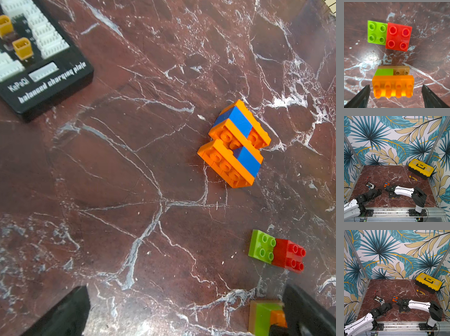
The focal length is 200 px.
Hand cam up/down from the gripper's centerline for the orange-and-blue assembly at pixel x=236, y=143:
Up.
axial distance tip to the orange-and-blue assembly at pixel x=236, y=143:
0.162 metres.
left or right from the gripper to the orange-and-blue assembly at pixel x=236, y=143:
Right.
